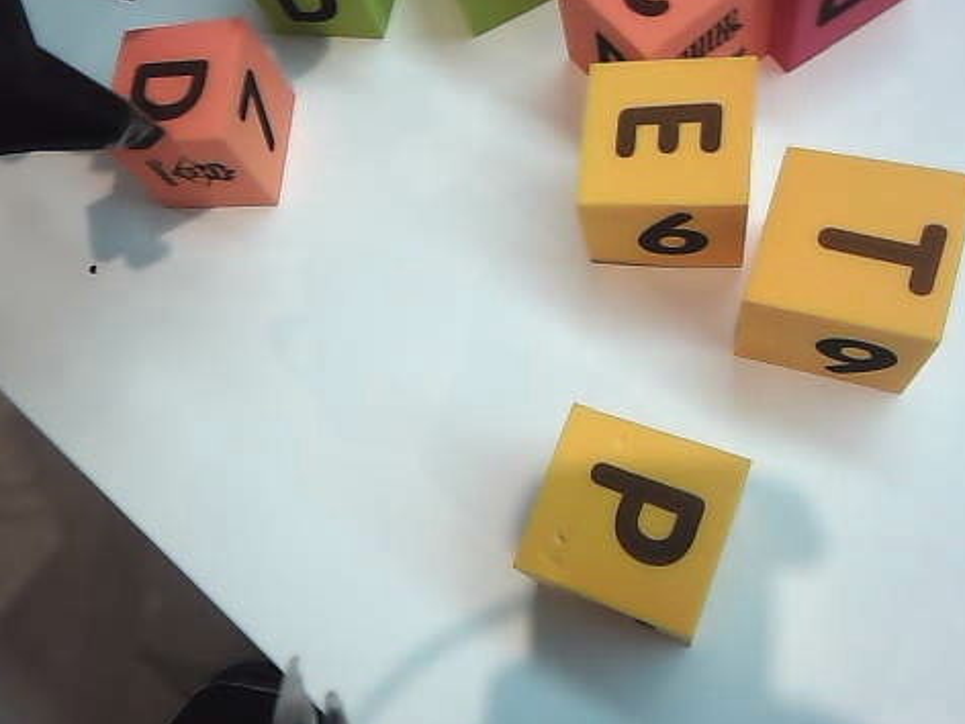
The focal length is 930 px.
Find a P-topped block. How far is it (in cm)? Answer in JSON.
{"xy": [632, 514], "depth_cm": 25.4}
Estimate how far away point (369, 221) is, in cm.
36.3
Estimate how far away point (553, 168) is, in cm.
34.8
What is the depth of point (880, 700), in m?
0.268
